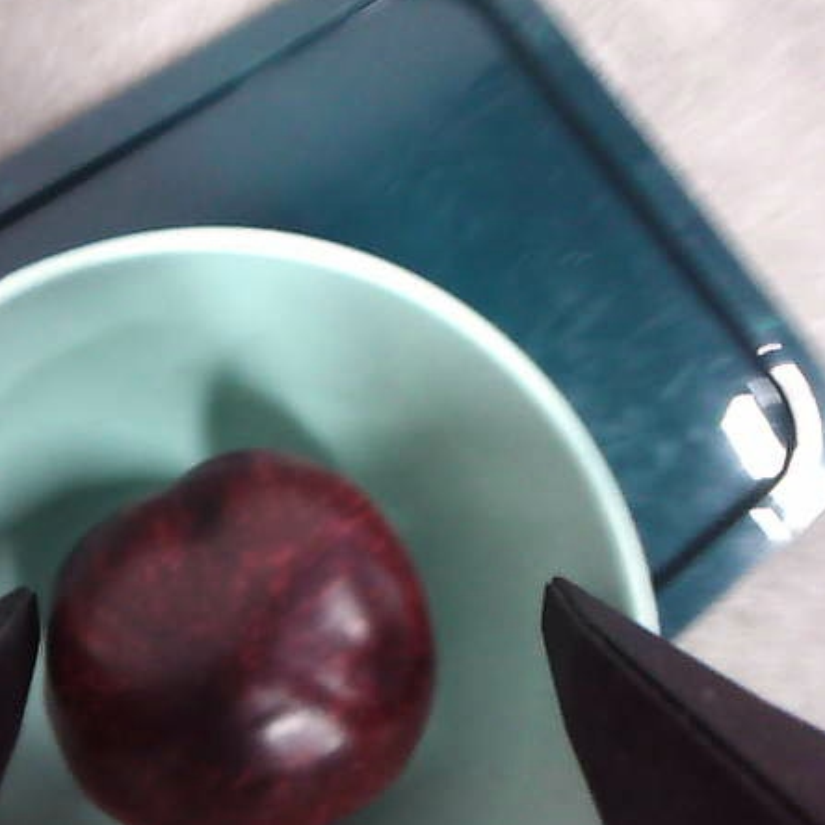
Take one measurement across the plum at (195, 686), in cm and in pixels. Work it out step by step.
True span ≈ 5.5 cm
Edge pixels: (67, 761), (409, 562)
Apparent span = √((409 − 67)² + (761 − 562)²) = 396 px
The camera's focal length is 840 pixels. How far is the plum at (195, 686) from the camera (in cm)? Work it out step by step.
Distance = focal length × true span ÷ apparent span = 840 × 5.5 ÷ 396 = 11.7 cm
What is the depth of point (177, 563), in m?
0.118
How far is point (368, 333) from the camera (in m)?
0.141
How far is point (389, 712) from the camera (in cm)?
11.5
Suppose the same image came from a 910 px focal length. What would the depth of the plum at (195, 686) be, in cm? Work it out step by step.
Distance = focal length × true span ÷ apparent span = 910 × 5.5 ÷ 396 = 12.6 cm
